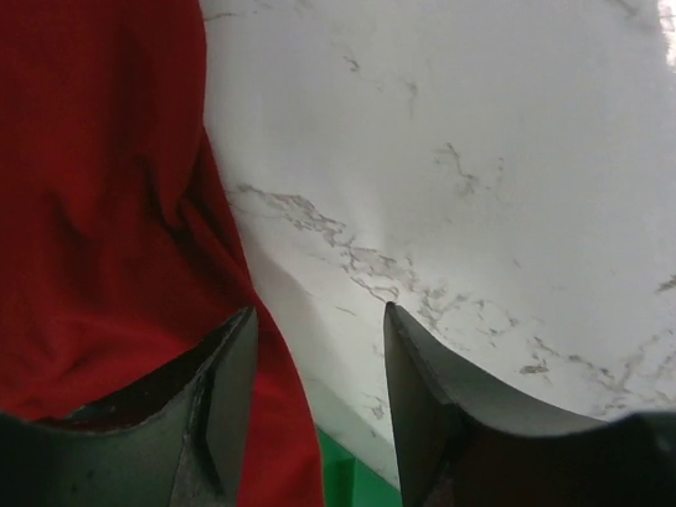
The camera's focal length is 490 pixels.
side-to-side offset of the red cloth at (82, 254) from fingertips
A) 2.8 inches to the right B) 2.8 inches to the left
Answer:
B
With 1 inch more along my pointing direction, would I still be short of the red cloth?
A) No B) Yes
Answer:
A
